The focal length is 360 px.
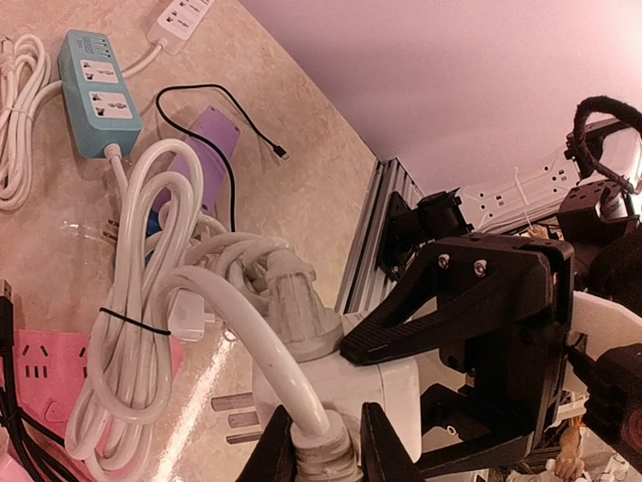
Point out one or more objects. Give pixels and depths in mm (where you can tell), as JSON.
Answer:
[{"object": "thin black tie", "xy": [139, 324]}, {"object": "plug", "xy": [346, 386], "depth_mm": 108}, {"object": "pale blue power strip", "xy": [96, 95], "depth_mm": 230}]

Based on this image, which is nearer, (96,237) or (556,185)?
(96,237)

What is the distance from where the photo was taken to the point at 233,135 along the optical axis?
15.57 inches

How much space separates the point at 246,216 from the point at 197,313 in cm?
14.7

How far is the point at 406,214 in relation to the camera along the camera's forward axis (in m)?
0.61

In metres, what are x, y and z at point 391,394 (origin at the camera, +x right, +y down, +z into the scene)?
(0.023, 0.051, 0.110)

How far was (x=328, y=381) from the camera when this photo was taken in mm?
109

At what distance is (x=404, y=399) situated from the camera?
0.11 m

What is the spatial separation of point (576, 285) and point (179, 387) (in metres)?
0.31

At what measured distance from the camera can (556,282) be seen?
12.8cm

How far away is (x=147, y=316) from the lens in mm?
146

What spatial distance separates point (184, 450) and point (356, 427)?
9.07 inches

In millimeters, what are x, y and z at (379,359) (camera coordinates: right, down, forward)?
(19, 39, 111)

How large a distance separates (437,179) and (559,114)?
1.054ft

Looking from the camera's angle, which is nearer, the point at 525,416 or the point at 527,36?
the point at 525,416

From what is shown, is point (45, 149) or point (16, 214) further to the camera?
point (45, 149)

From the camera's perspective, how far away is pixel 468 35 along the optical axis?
52.9 centimetres

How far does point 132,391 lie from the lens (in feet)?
0.44
